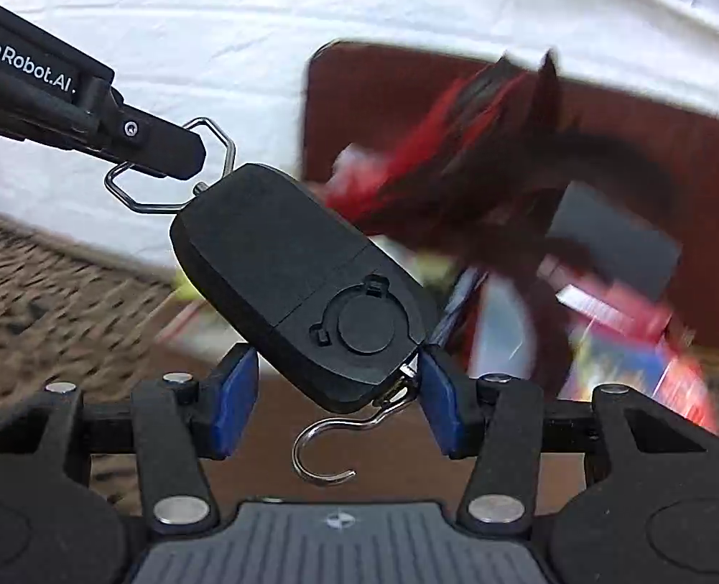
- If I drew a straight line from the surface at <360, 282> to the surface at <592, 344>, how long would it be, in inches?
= 6.5
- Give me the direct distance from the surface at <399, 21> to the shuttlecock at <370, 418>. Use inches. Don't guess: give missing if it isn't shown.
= missing
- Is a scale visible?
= yes
